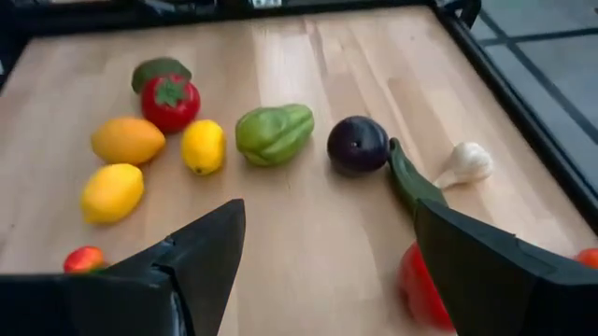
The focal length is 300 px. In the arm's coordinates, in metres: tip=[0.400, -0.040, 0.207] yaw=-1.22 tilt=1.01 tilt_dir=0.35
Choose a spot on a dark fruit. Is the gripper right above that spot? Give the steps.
Dark fruit: pixel (358, 138)
Where the gripper would land: (311, 324)
Gap right in the picture ≈ 0.053 m
Gap up in the picture ≈ 0.171 m
Picture right, in the arm's axes = (cos(yaw), sin(yaw)) = (cos(-1.22), sin(-1.22)) = (0.344, -0.939)
Picture up, in the arm's axes = (-sin(yaw), cos(yaw)) = (0.939, 0.344)
Move = gap right × picture right + gap up × picture up = 0.053 × (0.344, -0.939) + 0.171 × (0.939, 0.344) = (0.179, 0.009) m
Target = tip + move = (0.400, -0.040) + (0.179, 0.009) = (0.579, -0.031) m
Length of the move = √(0.179² + 0.009²) = 0.179 m
Lined up (within 0.02 m)? 0.179 ≥ 0.02, so no
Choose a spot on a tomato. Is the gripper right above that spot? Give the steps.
Tomato: pixel (169, 93)
Where the gripper would land: (311, 324)
Gap right in the picture ≈ -0.165 m
Gap up in the picture ≈ 0.235 m
Picture right, in the arm's axes = (cos(yaw), sin(yaw)) = (cos(-1.22), sin(-1.22)) = (0.344, -0.939)
Picture up, in the arm's axes = (-sin(yaw), cos(yaw)) = (0.939, 0.344)
Move = gap right × picture right + gap up × picture up = -0.165 × (0.344, -0.939) + 0.235 × (0.939, 0.344) = (0.164, 0.236) m
Target = tip + move = (0.400, -0.040) + (0.164, 0.236) = (0.564, 0.196) m
Length of the move = √(0.164² + 0.236²) = 0.287 m
Lined up (within 0.02 m)? 0.287 ≥ 0.02, so no
